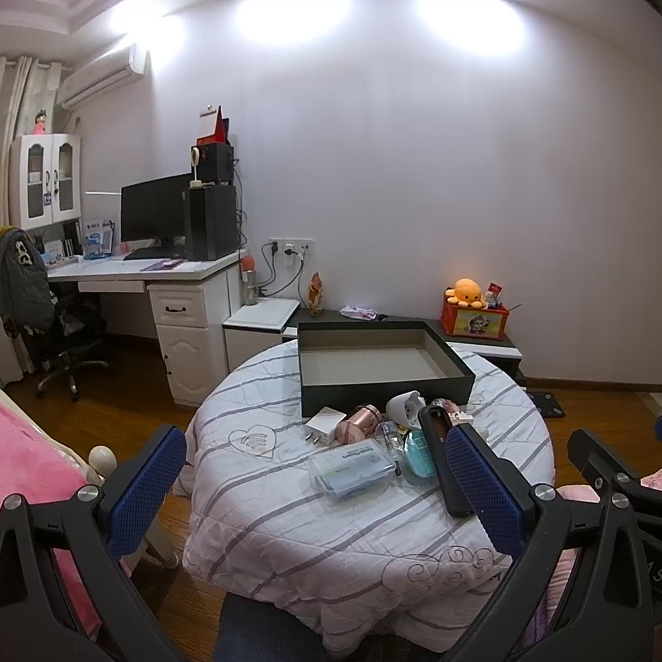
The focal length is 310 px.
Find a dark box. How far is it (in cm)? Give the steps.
Pixel: (350, 361)
Endpoints: (300, 370), (463, 361)
Size in the image = √((463 − 300)² + (370 − 361)²) = 163 px
Real size ≈ 29.8 cm
Distance = focal length × real size / size in the image = 310 × 29.8 / 163 = 56.7 cm
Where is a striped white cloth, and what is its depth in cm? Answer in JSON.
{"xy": [381, 559], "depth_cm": 24.6}
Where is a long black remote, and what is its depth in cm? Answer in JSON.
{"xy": [435, 421], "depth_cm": 36.0}
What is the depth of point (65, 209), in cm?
167.4
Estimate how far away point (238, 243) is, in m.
1.642
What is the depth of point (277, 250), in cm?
168.4
